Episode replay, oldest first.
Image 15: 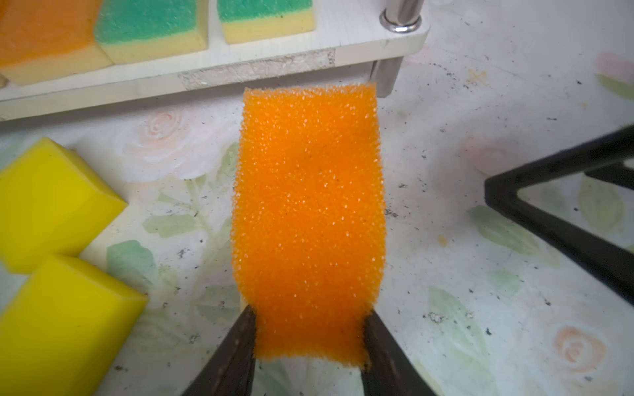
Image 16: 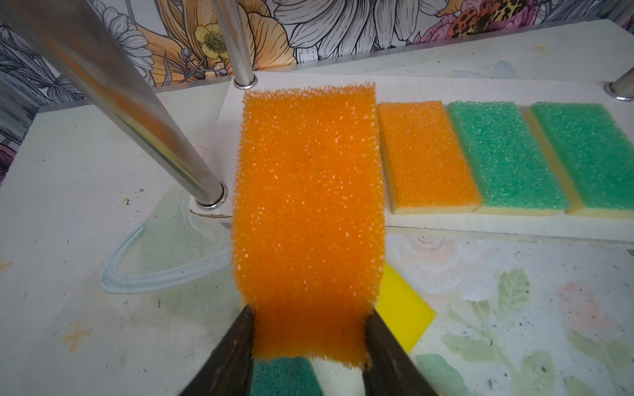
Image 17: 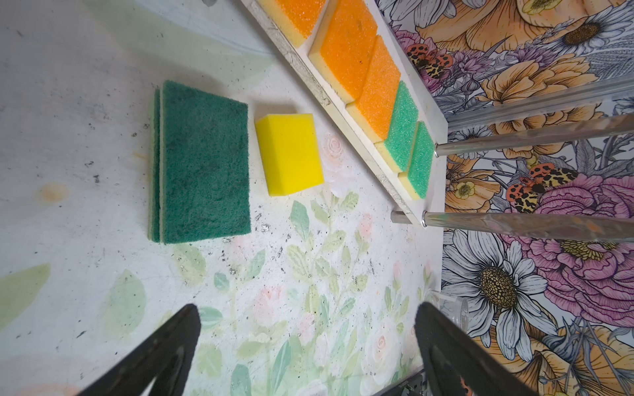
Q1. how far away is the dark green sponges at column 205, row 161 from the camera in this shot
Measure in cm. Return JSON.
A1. {"value_cm": 18.2}

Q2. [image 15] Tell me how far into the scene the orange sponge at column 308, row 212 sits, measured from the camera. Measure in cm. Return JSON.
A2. {"value_cm": 9.9}

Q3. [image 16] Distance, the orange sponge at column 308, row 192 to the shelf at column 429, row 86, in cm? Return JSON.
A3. {"value_cm": 26.6}

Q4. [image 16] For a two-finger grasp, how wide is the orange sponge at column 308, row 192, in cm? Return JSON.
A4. {"value_cm": 6.8}

